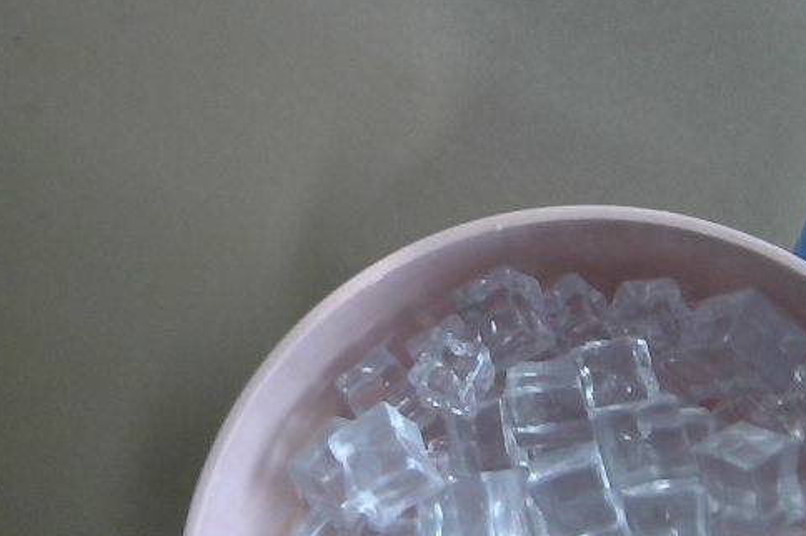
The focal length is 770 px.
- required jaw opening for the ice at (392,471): 1.0 in
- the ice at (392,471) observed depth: 8.3 in
